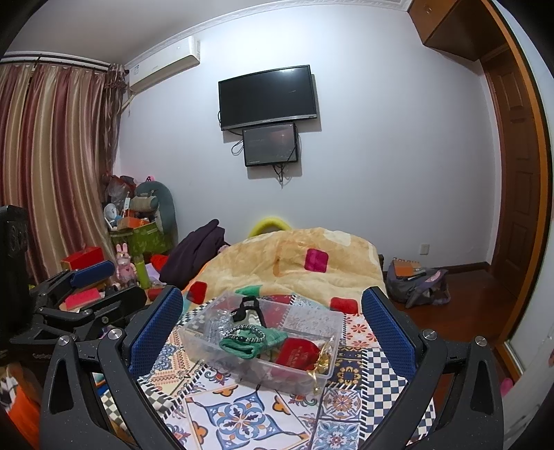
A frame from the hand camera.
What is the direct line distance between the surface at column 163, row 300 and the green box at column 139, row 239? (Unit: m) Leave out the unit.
1.73
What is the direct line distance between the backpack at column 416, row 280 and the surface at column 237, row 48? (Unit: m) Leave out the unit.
2.28
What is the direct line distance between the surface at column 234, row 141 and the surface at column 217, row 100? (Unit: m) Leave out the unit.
0.41
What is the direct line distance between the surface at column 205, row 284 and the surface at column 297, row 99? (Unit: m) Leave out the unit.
1.33
